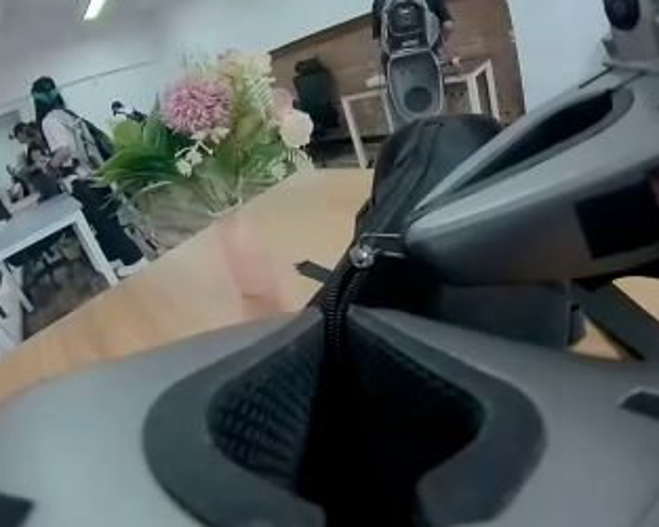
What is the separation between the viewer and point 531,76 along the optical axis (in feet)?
6.472

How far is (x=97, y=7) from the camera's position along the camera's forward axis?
2718 millimetres

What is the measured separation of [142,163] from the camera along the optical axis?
0.282 m

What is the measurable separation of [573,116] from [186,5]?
5.435 metres

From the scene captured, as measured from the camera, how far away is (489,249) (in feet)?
0.277

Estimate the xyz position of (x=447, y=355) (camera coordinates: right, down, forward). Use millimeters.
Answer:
(30, 25, 84)

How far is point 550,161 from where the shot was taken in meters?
0.076

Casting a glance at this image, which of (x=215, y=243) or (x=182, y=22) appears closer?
(x=215, y=243)

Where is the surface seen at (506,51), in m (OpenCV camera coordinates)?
(1.541, -1.678, 2.058)

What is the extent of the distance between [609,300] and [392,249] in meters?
0.255

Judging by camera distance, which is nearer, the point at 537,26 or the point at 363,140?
the point at 537,26

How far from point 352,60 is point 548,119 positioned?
3.411 metres

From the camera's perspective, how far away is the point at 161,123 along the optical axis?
10.62 inches

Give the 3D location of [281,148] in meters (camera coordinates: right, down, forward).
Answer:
(-0.049, -0.112, 0.298)

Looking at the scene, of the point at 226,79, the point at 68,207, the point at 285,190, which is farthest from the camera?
the point at 68,207

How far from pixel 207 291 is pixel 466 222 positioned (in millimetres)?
457

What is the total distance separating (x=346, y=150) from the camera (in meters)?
3.372

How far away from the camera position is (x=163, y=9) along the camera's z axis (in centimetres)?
368.9

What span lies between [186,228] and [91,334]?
2.677 metres

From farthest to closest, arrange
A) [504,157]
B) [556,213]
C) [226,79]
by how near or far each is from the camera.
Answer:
[226,79] → [504,157] → [556,213]

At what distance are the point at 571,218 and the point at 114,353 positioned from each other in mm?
509

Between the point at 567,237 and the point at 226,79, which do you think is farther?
the point at 226,79

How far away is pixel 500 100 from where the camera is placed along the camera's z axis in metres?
2.366
